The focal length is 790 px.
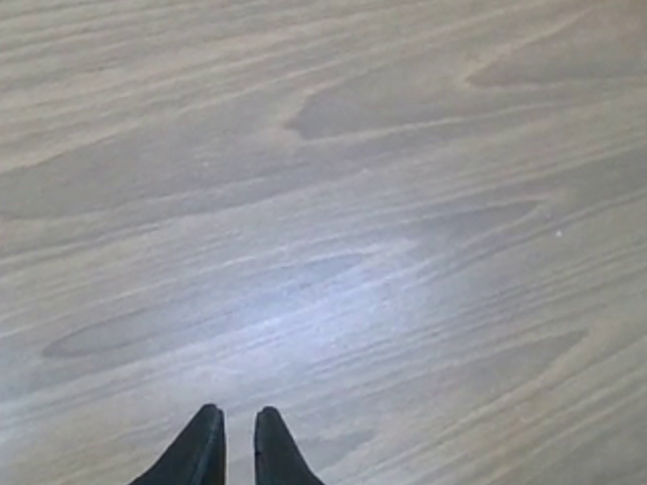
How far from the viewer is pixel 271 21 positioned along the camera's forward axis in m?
0.400

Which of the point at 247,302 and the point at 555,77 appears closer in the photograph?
the point at 247,302

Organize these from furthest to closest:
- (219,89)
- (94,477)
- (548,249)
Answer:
(548,249) → (219,89) → (94,477)

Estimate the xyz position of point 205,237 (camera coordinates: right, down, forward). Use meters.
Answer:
(-0.054, -0.002, 0.359)

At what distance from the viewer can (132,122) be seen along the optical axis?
1.183 feet

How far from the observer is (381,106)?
0.411 metres

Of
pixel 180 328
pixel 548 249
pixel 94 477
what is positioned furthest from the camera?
pixel 548 249

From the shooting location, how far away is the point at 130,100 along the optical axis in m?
0.363

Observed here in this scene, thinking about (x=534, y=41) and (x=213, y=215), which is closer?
(x=213, y=215)

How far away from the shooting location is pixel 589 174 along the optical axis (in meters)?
0.449

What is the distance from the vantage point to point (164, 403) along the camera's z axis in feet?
1.093

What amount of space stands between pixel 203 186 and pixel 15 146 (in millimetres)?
84

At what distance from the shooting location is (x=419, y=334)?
0.386 metres

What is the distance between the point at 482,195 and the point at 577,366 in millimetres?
102

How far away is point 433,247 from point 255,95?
0.114 metres

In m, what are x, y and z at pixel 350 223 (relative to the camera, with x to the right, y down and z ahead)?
(0.013, -0.009, 0.388)

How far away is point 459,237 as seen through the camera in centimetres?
40.8

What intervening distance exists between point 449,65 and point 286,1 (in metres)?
0.093

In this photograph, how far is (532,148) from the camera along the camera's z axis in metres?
0.439

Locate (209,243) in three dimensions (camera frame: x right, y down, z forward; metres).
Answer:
(-0.052, 0.001, 0.359)

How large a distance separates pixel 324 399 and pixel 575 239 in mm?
169

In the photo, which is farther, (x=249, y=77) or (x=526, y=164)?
(x=526, y=164)

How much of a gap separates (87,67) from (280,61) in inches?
3.65
